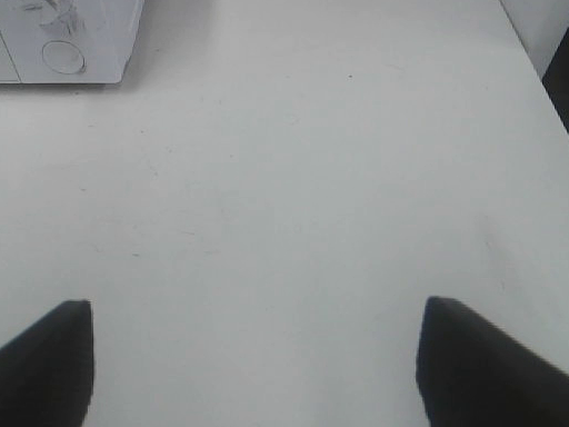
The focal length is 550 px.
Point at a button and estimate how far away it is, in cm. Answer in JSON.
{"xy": [66, 53], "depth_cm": 49.1}
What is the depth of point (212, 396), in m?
0.35
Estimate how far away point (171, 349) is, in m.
0.37
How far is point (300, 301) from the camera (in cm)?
39.1
